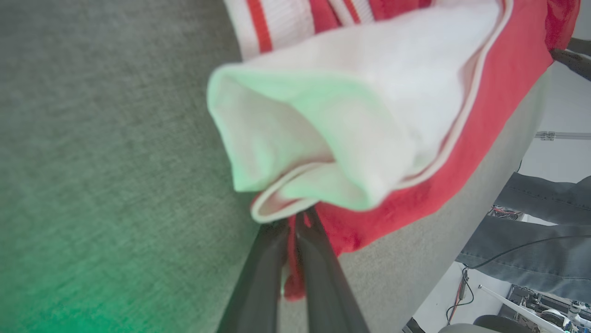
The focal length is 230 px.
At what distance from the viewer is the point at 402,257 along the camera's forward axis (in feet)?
0.447

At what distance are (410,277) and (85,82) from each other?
18.8 cm

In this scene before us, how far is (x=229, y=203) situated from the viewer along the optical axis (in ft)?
0.229

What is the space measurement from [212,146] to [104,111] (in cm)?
2.6

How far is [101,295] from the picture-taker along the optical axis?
0.057 meters

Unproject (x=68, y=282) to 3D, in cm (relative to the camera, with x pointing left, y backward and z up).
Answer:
(5.6, -5.3, -3.1)

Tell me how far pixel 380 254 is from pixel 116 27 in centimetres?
14.2

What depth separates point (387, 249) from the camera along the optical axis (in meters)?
0.127

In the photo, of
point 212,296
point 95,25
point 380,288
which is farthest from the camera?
point 380,288

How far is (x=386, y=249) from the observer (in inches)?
4.98

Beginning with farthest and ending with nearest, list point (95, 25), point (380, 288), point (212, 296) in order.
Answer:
1. point (380, 288)
2. point (212, 296)
3. point (95, 25)

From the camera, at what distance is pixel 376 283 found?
0.127 meters

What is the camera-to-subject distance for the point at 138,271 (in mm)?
60

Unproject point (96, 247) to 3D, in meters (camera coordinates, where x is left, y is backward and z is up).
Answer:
(0.049, -0.054, -0.022)

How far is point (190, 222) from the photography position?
0.064 m

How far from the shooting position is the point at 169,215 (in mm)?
61

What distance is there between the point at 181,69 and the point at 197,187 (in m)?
0.031

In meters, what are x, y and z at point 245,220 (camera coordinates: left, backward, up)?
(0.016, -0.074, -0.021)

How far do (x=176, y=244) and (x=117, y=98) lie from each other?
0.041 meters

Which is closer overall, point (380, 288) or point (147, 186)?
point (147, 186)

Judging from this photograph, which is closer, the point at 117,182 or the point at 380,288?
the point at 117,182

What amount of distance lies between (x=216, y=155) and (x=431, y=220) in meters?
0.149

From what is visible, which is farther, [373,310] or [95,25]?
[373,310]
